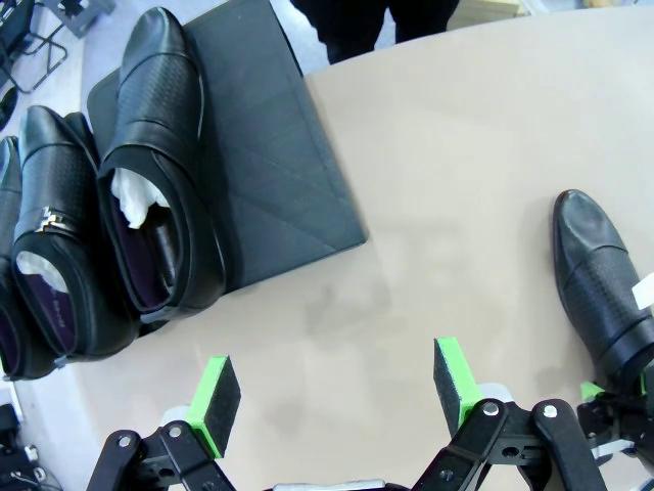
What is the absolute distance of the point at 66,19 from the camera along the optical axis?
158.3 centimetres

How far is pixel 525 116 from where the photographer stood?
334 mm

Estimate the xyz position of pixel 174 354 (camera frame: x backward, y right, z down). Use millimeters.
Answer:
(-399, -182, 121)

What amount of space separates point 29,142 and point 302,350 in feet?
1.194

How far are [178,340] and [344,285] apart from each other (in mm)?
206

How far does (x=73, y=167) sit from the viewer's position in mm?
285

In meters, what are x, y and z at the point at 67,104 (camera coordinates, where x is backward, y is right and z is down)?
(-1.662, -1.525, -0.853)

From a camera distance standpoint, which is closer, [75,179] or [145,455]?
[145,455]

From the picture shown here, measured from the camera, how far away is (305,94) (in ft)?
0.939

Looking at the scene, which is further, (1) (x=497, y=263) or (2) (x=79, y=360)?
(1) (x=497, y=263)

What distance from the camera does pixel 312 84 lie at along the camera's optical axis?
15.09 inches

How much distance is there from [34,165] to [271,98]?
9.61 inches

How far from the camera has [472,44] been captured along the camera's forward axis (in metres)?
0.348

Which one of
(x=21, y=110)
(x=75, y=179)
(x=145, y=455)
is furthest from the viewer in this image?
(x=21, y=110)

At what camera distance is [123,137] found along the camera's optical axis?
221mm

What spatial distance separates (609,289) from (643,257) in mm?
104

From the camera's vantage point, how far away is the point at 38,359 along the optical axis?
0.298m

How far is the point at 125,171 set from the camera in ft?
0.778

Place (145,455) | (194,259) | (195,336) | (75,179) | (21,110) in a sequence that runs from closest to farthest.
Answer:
(145,455) → (194,259) → (75,179) → (195,336) → (21,110)

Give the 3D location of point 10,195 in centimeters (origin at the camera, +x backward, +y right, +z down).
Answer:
(-29.1, -34.4, -6.0)

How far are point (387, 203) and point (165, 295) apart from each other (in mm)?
223

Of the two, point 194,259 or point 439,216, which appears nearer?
point 194,259

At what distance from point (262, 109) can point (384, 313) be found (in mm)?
219
